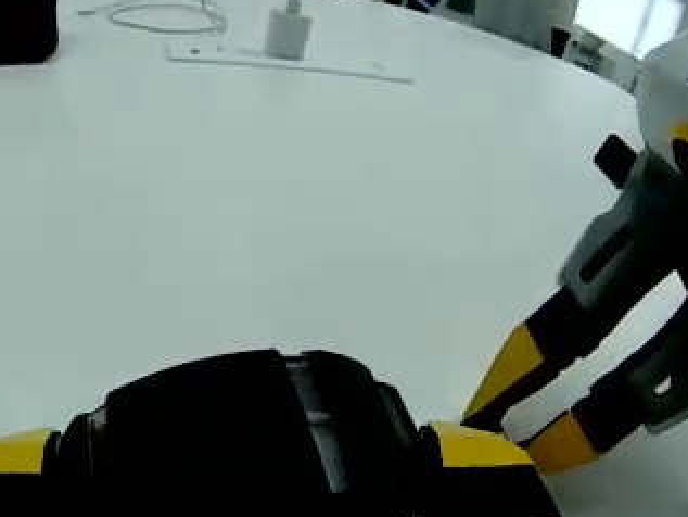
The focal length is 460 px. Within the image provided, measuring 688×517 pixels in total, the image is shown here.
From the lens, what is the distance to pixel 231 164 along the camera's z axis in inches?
11.38

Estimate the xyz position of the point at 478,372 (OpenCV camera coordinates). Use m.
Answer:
(0.067, 0.056, 0.217)

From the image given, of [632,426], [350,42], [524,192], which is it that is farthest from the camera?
[350,42]

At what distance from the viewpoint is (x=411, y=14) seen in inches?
40.44

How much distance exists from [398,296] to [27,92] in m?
0.321

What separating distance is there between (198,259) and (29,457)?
0.492ft

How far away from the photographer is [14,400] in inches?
5.25

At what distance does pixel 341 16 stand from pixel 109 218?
0.691 m

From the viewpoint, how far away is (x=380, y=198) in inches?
12.17

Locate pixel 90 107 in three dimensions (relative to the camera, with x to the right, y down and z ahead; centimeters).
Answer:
(-18.9, -11.2, 29.5)

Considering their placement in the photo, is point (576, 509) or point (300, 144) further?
point (300, 144)

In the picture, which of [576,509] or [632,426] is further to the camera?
[576,509]

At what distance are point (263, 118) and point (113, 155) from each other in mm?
132

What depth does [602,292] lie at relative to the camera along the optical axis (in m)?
0.163

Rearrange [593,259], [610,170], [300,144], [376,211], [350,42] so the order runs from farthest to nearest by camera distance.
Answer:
1. [350,42]
2. [300,144]
3. [376,211]
4. [610,170]
5. [593,259]

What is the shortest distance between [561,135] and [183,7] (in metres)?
0.569

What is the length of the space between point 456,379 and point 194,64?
0.373 metres

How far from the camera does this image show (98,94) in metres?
0.313

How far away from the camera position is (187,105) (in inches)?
13.21

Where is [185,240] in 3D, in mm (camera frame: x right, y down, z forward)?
(-80, -9, 225)

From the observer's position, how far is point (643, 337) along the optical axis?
27.8 centimetres

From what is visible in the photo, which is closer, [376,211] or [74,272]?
[74,272]

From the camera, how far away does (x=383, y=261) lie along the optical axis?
25.9 cm
